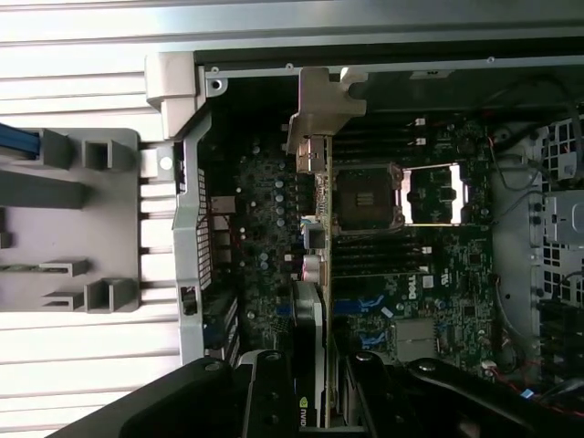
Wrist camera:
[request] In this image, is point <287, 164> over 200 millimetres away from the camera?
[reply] Yes.
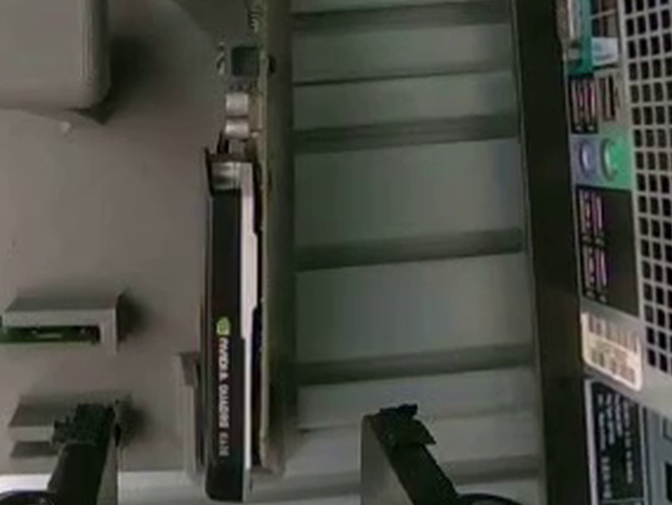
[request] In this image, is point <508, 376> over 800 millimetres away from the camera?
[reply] No.
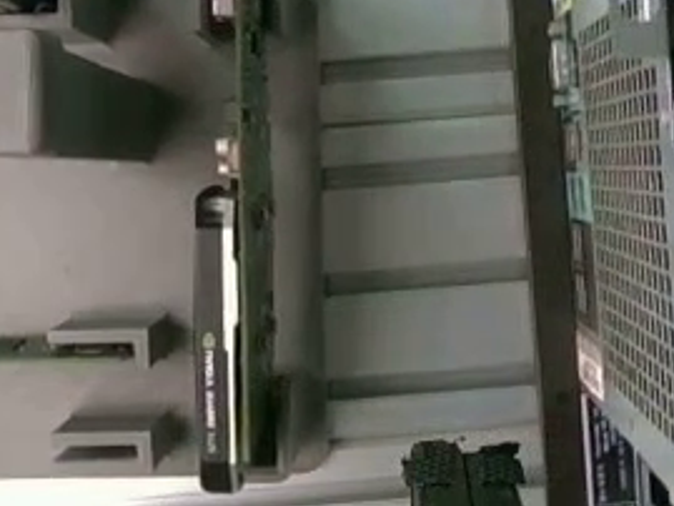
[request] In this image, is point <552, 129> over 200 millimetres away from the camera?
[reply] Yes.
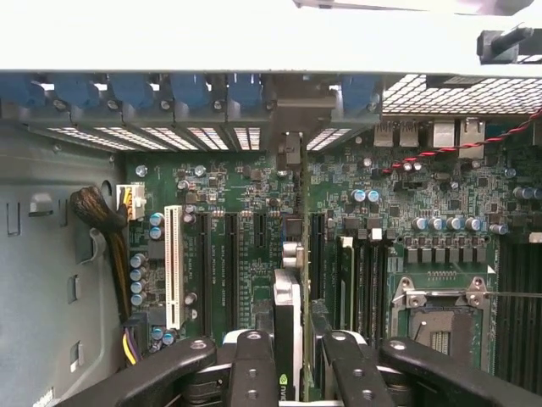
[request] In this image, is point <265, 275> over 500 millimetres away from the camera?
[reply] No.
